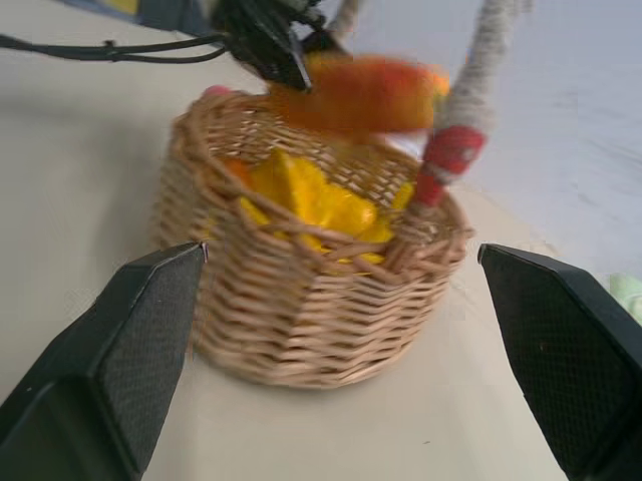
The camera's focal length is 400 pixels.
> What distance is point column 295, row 263 from the camera at? No need to be exact.
Roughly 17 cm
> I need to know which of point column 128, row 438 and point column 227, row 366 is farther from the camera.
Point column 227, row 366
> Estimate how far from the lens point column 350, row 343 is. No need to be exact.
Roughly 20 cm
